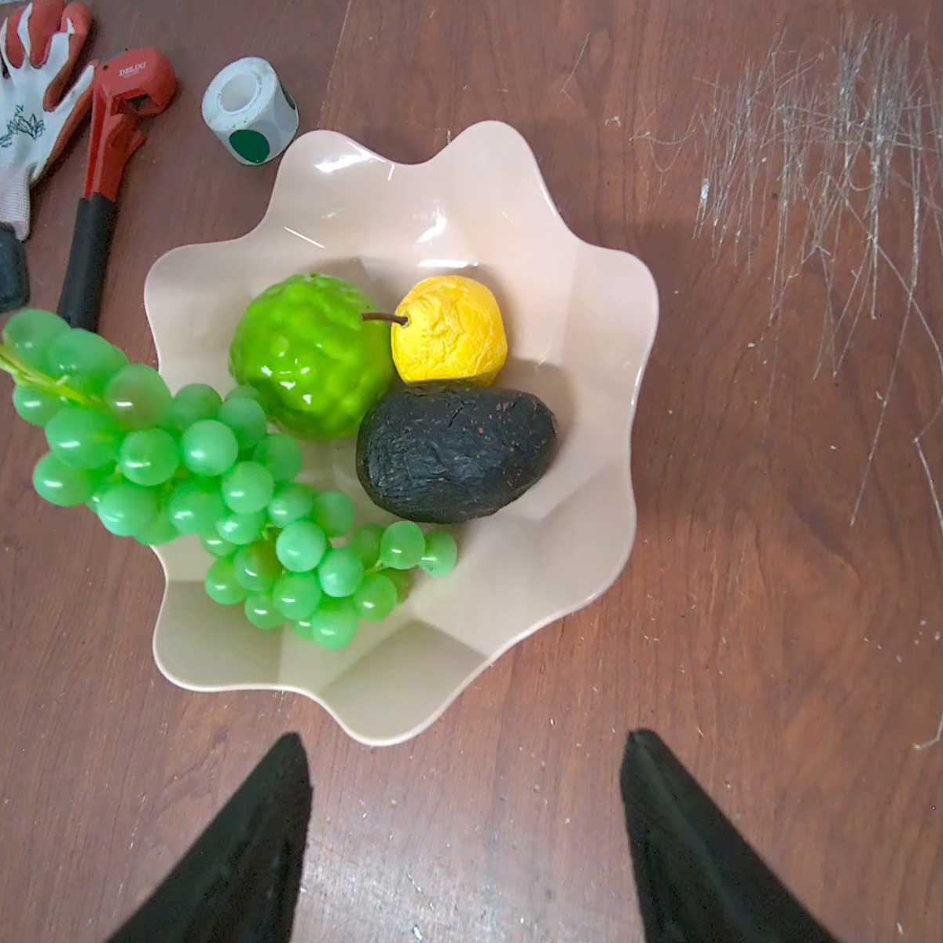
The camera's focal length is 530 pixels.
Input: If the picture were gradually cropped from its left side, which of the lemon or the white tape roll would survive longer?
Output: the lemon
Input: If you packed items into a bag while scanning the picture left to right, would the white tape roll go in after the lemon?
Output: no
Input: Measuring distance in pixels from the image's bottom edge, which of the bumpy ball or the white tape roll is farther?
Output: the white tape roll
Input: If a scanner read the photo column by column starting from the left, which would it reach first: the bumpy ball or the avocado?
Output: the bumpy ball
Input: If a robot asked for the item further left, in the camera's view, chose wrongly, which did it take, the bumpy ball or the avocado?
Output: the avocado
